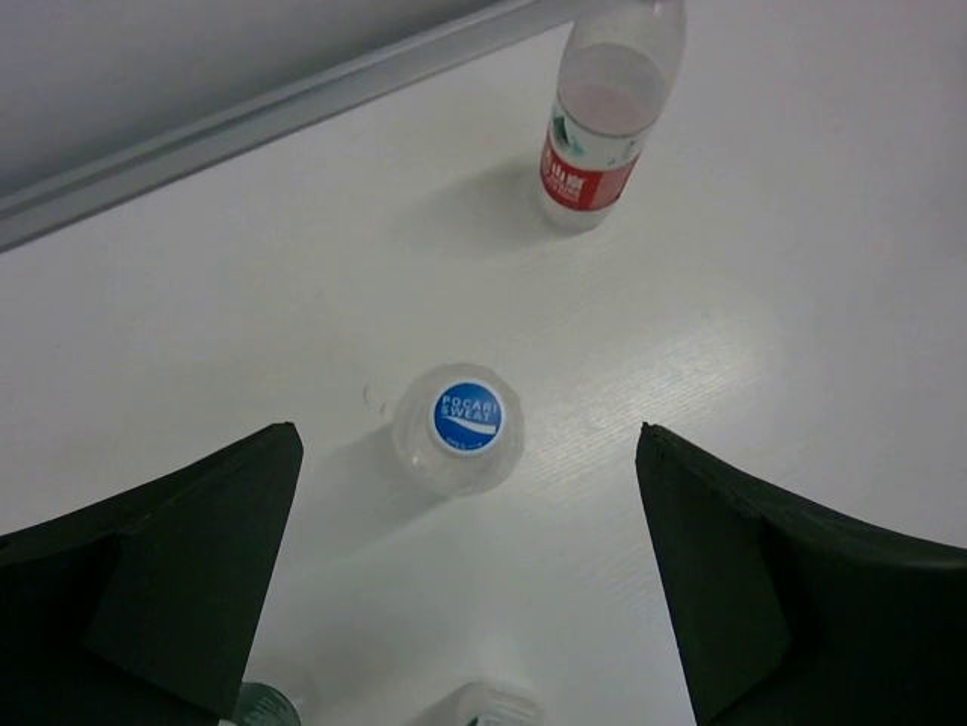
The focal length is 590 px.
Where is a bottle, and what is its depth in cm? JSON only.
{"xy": [623, 53], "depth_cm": 29.1}
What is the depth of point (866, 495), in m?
0.422
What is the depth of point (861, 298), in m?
0.455
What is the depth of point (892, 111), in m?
0.493
